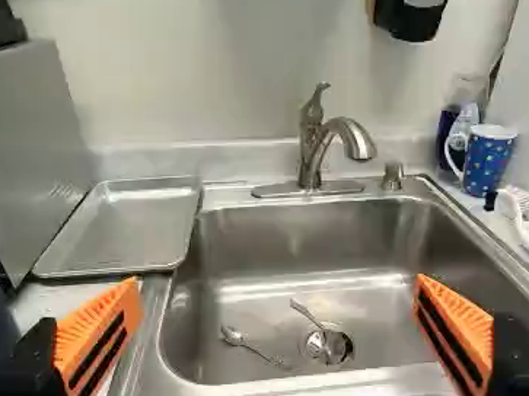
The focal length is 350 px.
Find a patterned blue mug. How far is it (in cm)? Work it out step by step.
Position in the image: (487, 159)
Edges: (464, 189), (486, 124)
Span in pixels = √((486 - 464)² + (189 - 124)²) = 69 px
True span ≈ 14.5 cm
Depth = focal length · true span / span in pixels = 350 · 14.5 / 69 = 73.6 cm
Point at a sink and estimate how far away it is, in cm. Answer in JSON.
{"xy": [376, 242], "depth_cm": 82.0}
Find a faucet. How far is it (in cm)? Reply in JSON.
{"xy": [314, 141], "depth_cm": 70.3}
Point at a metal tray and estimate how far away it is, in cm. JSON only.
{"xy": [126, 224], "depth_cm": 69.8}
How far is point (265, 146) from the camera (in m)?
0.83
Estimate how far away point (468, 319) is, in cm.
14.0
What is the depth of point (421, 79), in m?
0.81
